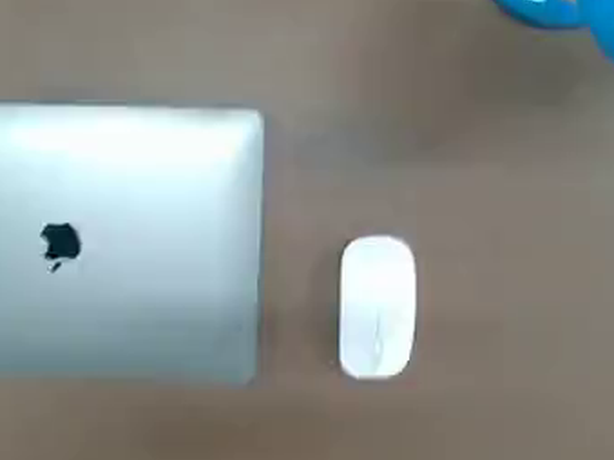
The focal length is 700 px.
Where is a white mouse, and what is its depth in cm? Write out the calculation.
Location: (379, 308)
Endpoints: (377, 236), (377, 379)
Size in the image = 379 - 236 = 143 px
True size ~ 11.4 cm
Depth = focal length * true size / size in the image = 700 * 11.4 / 143 = 55.8 cm
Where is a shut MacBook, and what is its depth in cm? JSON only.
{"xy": [64, 243], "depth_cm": 54.0}
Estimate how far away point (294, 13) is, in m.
0.523
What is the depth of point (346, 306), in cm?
54.8
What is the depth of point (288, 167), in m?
0.541
